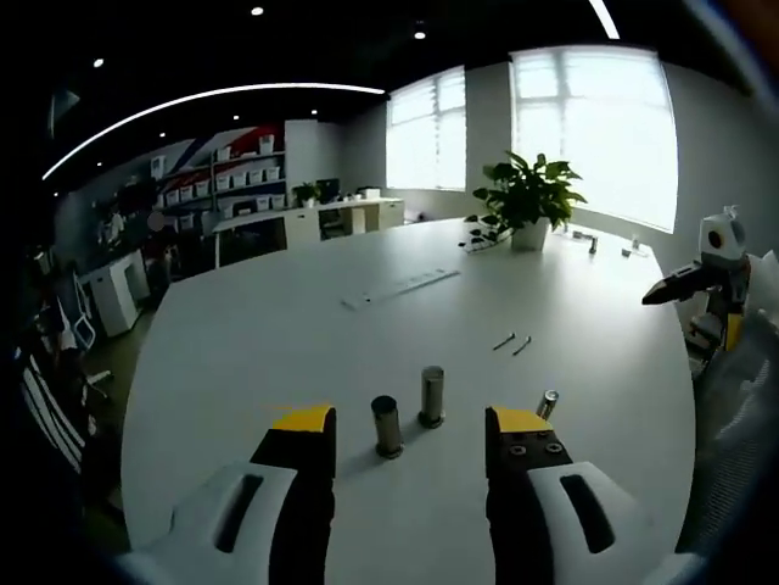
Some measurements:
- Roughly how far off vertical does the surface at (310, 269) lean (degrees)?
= 90
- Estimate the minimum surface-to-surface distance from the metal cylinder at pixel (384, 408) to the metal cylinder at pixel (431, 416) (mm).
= 33
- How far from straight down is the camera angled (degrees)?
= 66
